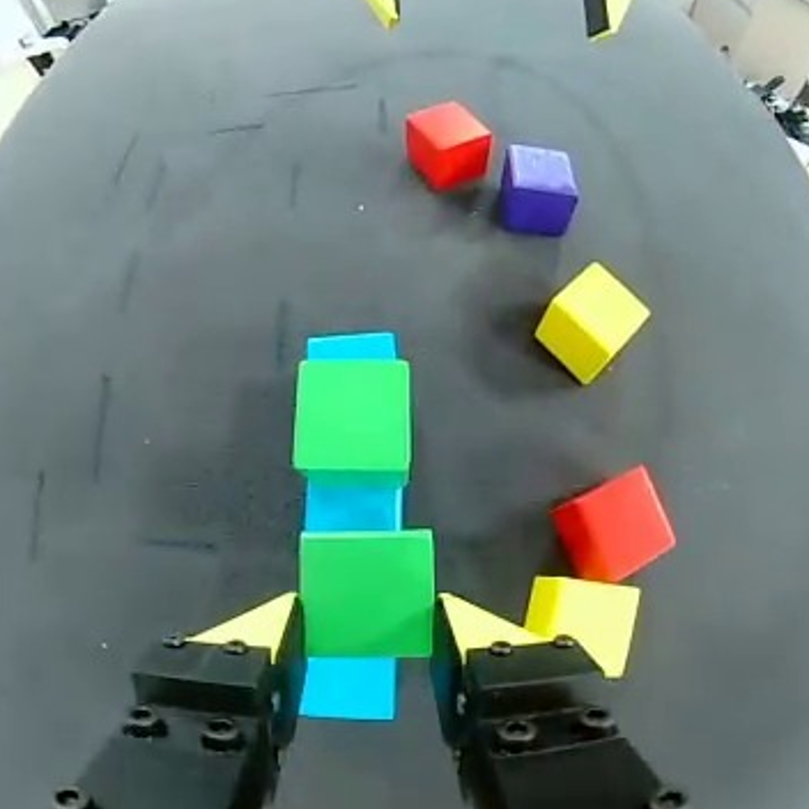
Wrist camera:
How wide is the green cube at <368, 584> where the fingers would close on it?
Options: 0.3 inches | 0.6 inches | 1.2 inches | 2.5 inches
1.2 inches

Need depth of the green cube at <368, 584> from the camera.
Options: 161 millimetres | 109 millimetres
109 millimetres

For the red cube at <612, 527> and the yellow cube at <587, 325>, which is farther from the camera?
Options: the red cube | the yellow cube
the yellow cube

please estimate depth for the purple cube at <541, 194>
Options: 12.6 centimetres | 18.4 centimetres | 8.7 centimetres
18.4 centimetres

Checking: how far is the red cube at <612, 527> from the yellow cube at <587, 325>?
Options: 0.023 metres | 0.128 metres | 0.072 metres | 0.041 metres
0.072 metres

